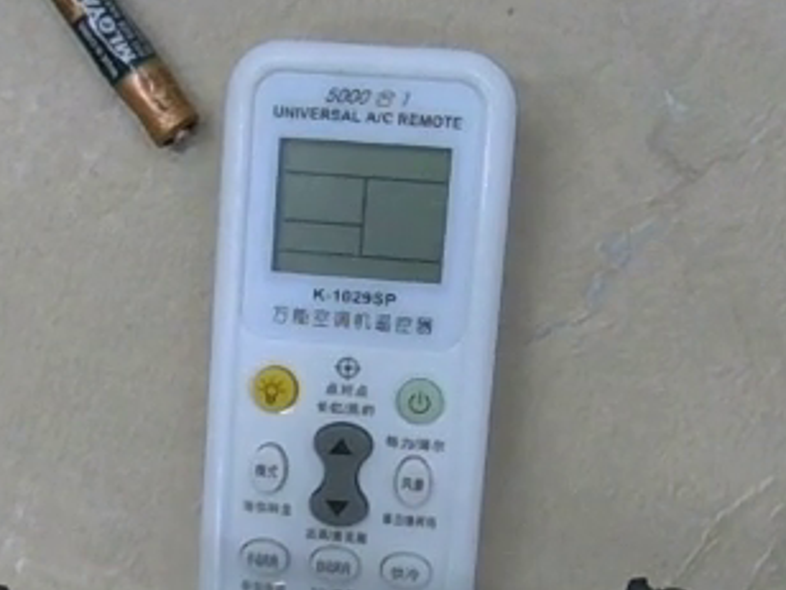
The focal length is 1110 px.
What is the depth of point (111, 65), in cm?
20.1
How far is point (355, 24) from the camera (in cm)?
20.4
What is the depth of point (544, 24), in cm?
20.1
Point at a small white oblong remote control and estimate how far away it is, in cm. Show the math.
Location: (368, 136)
Endpoints: (210, 404), (485, 424)
Apparent size = √((485 - 210)² + (424 - 404)²) = 276 px
Real size ≈ 4.8 cm
Depth = focal length × real size / apparent size = 1110 × 4.8 / 276 = 19.3 cm
